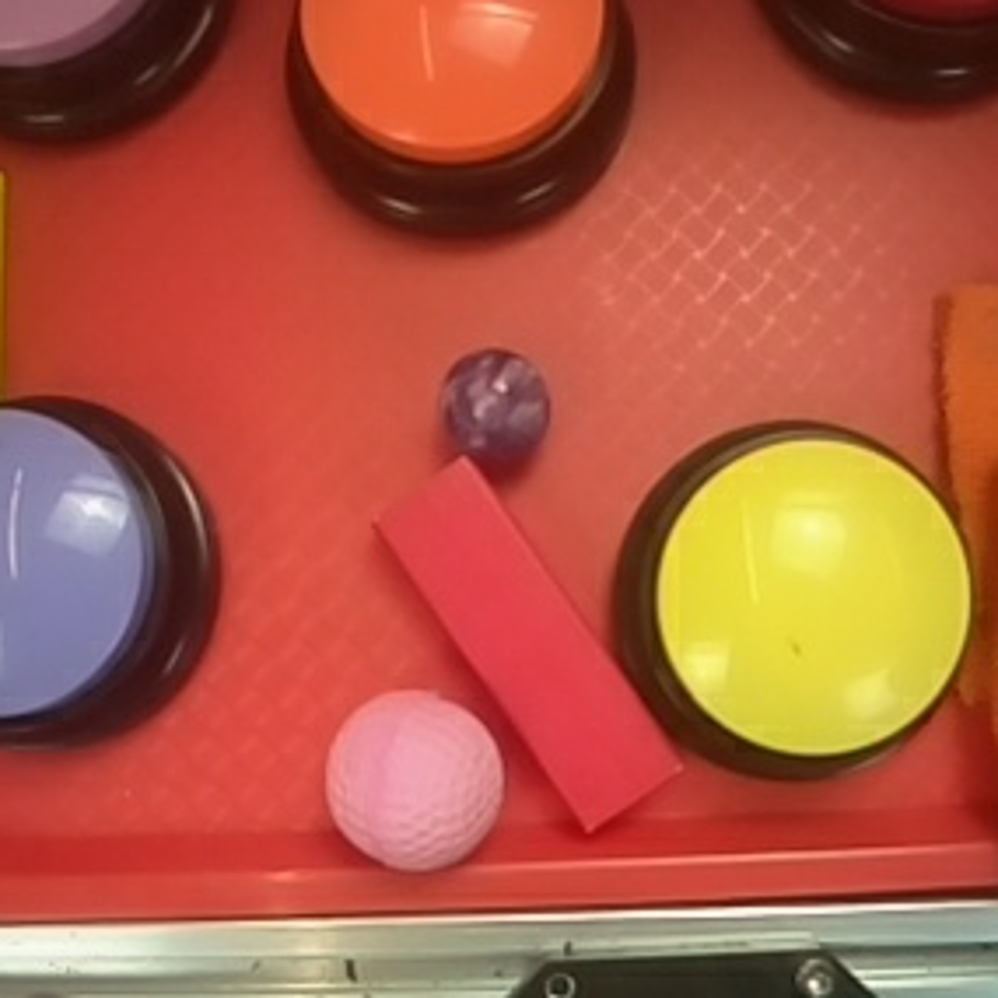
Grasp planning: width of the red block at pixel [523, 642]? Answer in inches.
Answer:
1.1 inches.
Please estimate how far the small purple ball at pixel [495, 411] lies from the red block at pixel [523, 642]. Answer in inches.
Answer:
2.1 inches.
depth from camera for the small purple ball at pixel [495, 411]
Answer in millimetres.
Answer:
265 millimetres.
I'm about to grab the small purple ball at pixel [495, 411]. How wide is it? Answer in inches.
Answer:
1.0 inches.
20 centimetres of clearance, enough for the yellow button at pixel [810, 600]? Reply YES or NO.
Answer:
YES.
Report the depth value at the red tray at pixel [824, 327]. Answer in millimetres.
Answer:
292 millimetres.
